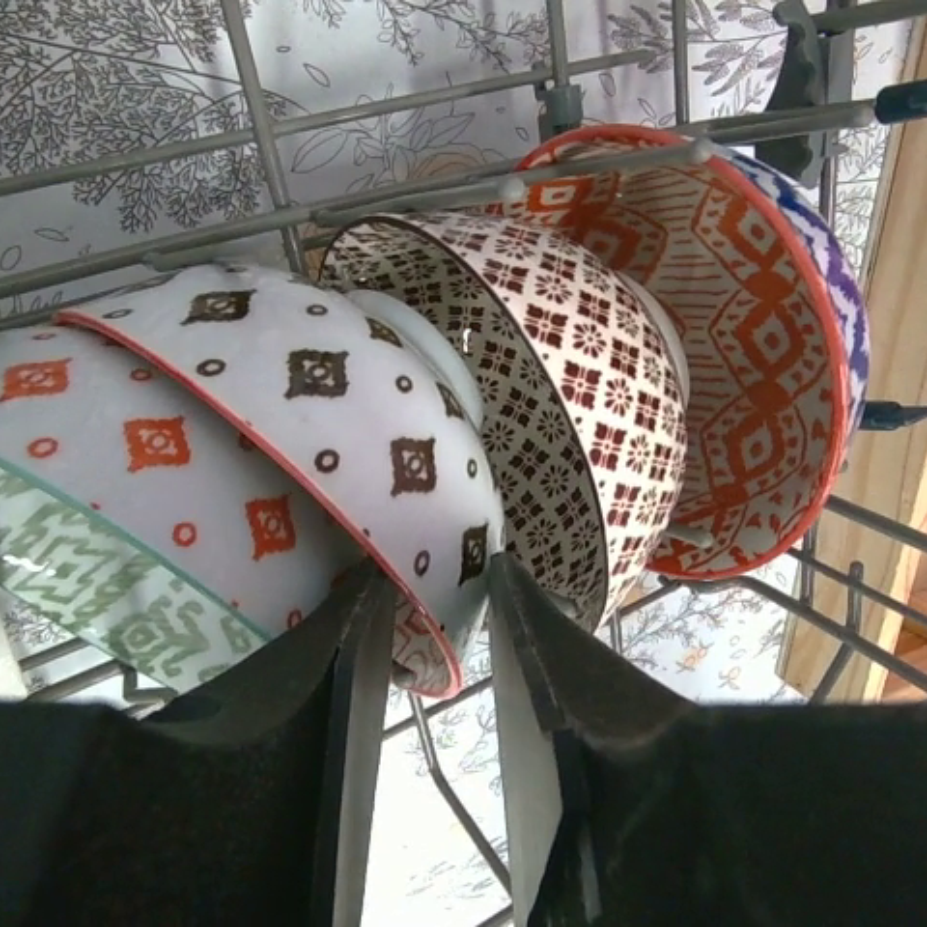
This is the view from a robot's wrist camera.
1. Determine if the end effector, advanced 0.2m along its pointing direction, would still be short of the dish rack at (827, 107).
no
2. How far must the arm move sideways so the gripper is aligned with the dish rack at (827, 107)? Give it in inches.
For the dish rack at (827, 107): 3.8in to the right.
